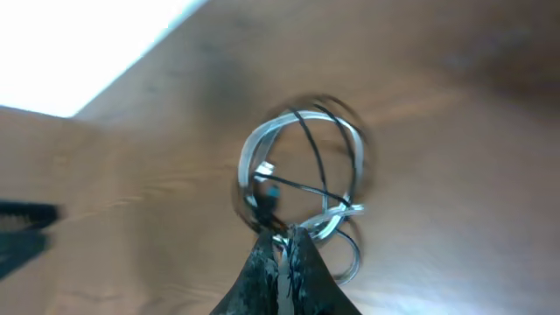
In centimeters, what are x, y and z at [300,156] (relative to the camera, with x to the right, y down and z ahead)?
(2.9, 0.0, 35.7)

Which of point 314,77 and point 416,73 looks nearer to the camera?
point 416,73

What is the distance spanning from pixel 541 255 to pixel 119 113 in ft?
2.558

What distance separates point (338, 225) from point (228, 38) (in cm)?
34.8

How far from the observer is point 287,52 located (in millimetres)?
393

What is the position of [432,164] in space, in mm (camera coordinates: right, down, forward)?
(146, 8, 266)

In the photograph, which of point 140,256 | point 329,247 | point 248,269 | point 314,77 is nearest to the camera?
point 248,269

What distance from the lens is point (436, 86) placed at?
0.273 metres

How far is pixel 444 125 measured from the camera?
264 millimetres

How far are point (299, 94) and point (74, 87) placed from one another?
0.727 metres

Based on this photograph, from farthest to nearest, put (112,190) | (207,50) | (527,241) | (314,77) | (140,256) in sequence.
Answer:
(112,190), (140,256), (207,50), (314,77), (527,241)

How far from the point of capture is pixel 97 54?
660 mm

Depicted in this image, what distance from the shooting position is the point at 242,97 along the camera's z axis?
17.06 inches

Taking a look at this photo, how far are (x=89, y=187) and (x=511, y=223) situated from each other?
862 millimetres

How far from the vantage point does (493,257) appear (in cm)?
23.1

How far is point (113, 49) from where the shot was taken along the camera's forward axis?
2.130ft

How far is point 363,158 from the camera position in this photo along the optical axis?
1.009 ft

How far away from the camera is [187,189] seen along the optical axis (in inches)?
19.21

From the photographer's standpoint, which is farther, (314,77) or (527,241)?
(314,77)

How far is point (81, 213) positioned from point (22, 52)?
409mm

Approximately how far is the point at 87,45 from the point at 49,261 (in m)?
0.641

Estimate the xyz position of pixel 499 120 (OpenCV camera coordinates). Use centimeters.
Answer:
(18.9, -3.1, 24.0)

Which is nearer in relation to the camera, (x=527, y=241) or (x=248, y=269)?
(x=248, y=269)
